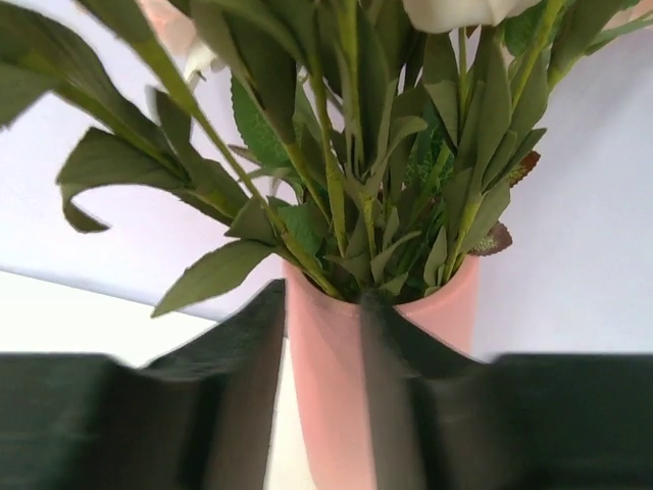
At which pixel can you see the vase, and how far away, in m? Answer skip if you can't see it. (444, 307), 0.15m
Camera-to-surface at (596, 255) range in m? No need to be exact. approx. 0.28m
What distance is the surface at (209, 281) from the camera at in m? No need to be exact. approx. 0.10m
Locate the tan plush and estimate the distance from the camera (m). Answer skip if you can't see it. skip
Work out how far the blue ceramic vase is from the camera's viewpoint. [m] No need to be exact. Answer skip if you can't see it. skip
